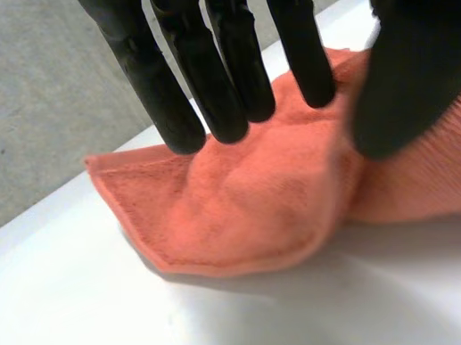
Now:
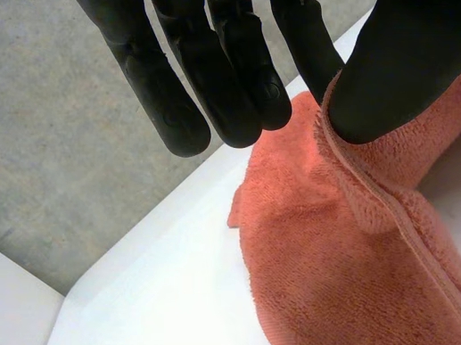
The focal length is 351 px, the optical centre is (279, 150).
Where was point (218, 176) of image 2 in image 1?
[34, 229]
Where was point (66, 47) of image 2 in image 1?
out of view
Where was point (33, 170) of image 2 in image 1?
out of view
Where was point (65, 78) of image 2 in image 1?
out of view
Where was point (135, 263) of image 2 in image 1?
out of view
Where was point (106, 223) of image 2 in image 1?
out of view
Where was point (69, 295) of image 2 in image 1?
out of view
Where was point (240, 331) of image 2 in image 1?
out of view
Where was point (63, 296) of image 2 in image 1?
out of view
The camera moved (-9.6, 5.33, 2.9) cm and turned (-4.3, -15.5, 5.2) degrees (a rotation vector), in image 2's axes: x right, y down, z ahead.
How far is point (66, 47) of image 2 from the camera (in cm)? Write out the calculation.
Same point in image 1: out of view, so can't triangulate
Estimated depth ≈ 56.4 cm
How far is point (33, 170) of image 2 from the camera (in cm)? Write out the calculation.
Same point in image 1: out of view, so can't triangulate
Estimated depth ≈ 57.3 cm
